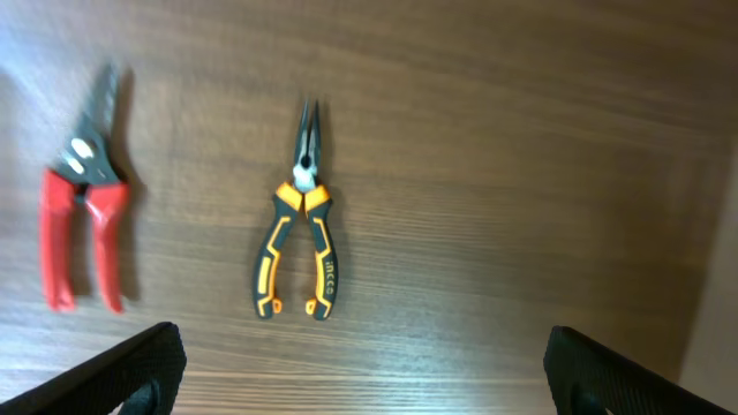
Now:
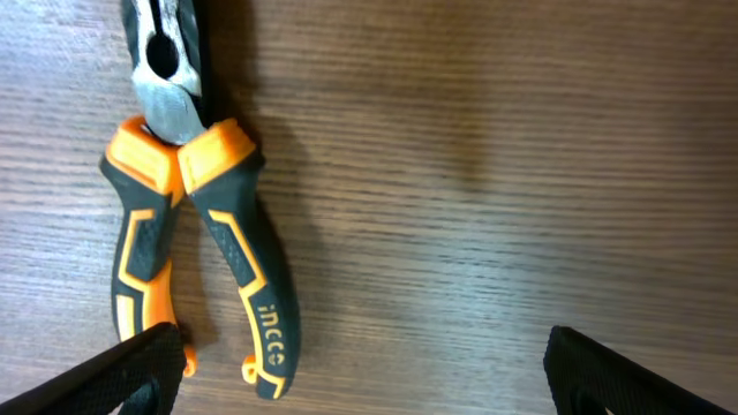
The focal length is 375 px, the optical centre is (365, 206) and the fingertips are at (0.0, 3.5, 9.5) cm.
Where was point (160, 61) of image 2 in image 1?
[304, 164]
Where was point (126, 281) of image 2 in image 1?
[269, 250]
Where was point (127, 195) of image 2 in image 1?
[281, 210]
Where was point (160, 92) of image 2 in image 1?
[302, 173]
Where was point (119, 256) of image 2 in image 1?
[269, 238]
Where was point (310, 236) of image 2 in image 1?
[344, 238]
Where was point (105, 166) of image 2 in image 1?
[275, 198]
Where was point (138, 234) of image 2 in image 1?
[281, 228]
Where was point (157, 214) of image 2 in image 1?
[291, 220]
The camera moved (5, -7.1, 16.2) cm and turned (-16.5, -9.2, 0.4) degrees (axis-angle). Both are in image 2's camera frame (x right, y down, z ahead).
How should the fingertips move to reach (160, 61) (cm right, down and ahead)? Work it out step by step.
In image 1: (304, 164)
Lens distortion: small
Without the rotation = (304, 164) rotated by (16.5, 9.2, -0.4) degrees = (362, 49)
Shift in x = 362 - 160 = 202 px
Pixels from centre = 362 - 365 = -3 px
Depth = (focal length * move right - pixels from centre * move ahead) / shift = (375 * 5 - (-3) * 16.2) / 202 = (1875 - (-48.6)) / 202 = 1923.6 / 202 = 9.5 cm
Right of the camera = (x - centre x) * depth / focal length = (160 - 365) * 9.5 / 375 = -5.2 cm
Down from the camera = (y - centre y) * depth / focal length = (61 - 206) * 9.5 / 375 = -3.7 cm
Offset = (right, down, depth) - fingertips = (-5.2, -3.7, 9.5) - (0.0, 3.5, 9.5) = (-5.2, -7.2, 0.0) cm
Between the fingers? no
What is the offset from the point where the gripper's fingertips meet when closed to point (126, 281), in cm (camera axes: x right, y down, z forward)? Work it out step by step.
In image 1: (269, 250)
Lens distortion: small
Without the rotation = (269, 250) rotated by (16.5, 9.2, -0.4) degrees = (331, 142)
Shift in x = 331 - 126 = 205 px
Pixels from centre = 331 - 365 = -34 px
Depth = (focal length * move right - pixels from centre * move ahead) / shift = (375 * 5 - (-34) * 16.2) / 205 = (1875 - (-550.8)) / 205 = 2425.8 / 205 = 11.8 cm
Right of the camera = (x - centre x) * depth / focal length = (126 - 365) * 11.8 / 375 = -7.5 cm
Down from the camera = (y - centre y) * depth / focal length = (281 - 206) * 11.8 / 375 = 2.4 cm
Offset = (right, down, depth) - fingertips = (-7.5, 2.4, 11.8) - (0.0, 3.5, 9.5) = (-7.5, -1.1, 2.3) cm
Between the fingers? no
